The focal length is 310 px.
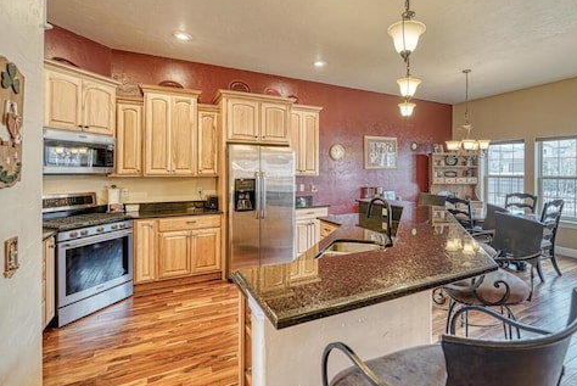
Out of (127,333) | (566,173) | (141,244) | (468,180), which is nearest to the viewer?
(127,333)

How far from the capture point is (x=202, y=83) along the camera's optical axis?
437 centimetres

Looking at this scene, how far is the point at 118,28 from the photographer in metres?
3.37

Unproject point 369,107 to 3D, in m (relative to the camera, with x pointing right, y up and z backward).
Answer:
(1.55, 1.62, -5.53)

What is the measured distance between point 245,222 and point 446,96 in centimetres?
469

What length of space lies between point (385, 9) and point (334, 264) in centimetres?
245

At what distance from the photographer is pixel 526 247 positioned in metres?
2.23

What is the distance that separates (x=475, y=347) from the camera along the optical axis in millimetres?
626

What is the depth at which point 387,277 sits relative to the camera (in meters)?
1.19

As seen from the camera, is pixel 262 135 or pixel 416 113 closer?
pixel 262 135

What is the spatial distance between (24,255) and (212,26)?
2.68m

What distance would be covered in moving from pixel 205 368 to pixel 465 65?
181 inches

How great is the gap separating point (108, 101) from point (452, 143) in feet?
16.0

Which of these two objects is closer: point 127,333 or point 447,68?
point 127,333

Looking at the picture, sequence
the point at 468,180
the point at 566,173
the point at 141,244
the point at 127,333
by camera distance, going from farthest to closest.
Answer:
the point at 468,180, the point at 566,173, the point at 141,244, the point at 127,333

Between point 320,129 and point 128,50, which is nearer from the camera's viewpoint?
point 128,50

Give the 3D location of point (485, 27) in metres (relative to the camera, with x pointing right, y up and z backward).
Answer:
(2.06, 1.74, -2.84)

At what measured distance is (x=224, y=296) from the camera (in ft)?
12.1

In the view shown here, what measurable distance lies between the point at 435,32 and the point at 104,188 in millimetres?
4275

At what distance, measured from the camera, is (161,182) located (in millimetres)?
4349

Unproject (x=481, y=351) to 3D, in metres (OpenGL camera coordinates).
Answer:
(0.40, -0.33, -0.62)

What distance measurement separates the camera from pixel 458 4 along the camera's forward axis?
245 cm

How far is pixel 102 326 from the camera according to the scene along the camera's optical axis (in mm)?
3140
